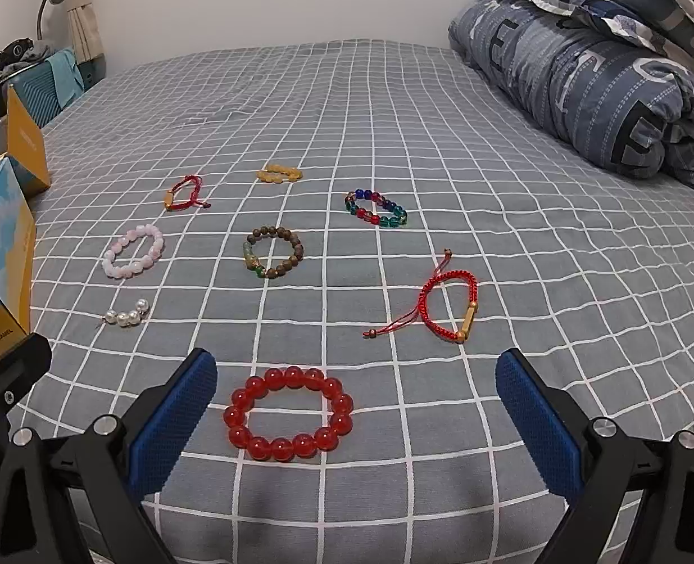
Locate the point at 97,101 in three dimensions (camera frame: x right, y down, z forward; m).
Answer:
(-0.861, -0.589, 0.829)

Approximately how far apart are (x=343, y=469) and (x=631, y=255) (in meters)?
0.370

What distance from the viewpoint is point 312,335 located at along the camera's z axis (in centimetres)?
25.1

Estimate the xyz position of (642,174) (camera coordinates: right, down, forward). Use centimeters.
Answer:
(53.3, -18.3, 43.2)

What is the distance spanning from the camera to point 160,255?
31.1 centimetres

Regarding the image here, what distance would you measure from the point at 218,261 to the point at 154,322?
0.276 feet

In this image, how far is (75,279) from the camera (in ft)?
0.936

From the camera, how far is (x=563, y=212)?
353 mm

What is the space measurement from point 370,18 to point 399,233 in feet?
3.506

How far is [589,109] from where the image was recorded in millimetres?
433

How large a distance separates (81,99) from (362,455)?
140.6 centimetres

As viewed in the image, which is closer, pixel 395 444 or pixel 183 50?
pixel 395 444

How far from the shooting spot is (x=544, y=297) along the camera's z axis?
10.71 inches

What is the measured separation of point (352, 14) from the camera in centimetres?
94.5

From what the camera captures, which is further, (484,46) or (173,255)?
(484,46)

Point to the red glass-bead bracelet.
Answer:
(288,414)

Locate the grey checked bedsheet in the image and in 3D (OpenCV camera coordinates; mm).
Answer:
(519,240), at (178, -41, 325)

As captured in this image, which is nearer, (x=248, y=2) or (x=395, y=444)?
(x=395, y=444)

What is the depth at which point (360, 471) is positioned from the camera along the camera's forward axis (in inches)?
6.95
